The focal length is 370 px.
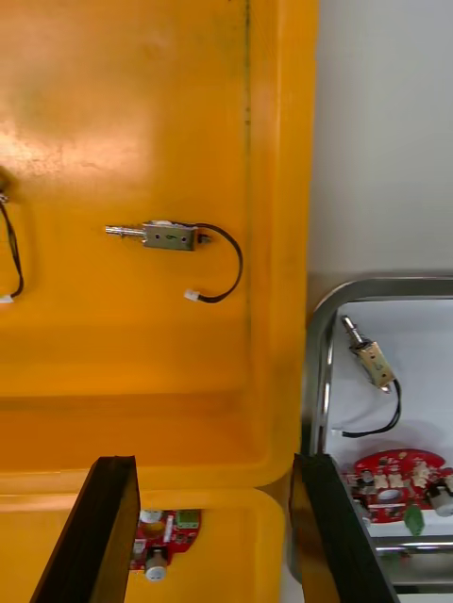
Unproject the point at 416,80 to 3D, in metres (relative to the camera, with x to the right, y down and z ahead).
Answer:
(0.110, -0.118, 0.203)

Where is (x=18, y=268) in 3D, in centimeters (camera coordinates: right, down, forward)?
(-12.4, -1.5, 23.0)

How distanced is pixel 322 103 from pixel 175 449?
0.701 ft

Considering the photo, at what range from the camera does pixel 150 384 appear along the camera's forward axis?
0.258 m

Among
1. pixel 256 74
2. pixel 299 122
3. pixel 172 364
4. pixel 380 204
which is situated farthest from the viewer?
pixel 172 364

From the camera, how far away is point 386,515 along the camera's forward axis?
296 mm

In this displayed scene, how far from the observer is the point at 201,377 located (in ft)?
0.843

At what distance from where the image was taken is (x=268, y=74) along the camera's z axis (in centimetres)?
15.0

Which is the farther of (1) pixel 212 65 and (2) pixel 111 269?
(2) pixel 111 269

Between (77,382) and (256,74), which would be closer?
(256,74)

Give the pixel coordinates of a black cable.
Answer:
[241, 263]

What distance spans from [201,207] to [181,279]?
0.046m

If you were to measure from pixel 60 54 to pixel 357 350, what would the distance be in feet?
0.803

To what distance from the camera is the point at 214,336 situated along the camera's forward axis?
248 millimetres

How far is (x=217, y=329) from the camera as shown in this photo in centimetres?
24.6

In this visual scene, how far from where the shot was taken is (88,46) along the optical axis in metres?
0.194

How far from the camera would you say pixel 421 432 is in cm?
27.3

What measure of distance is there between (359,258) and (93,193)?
0.547 feet
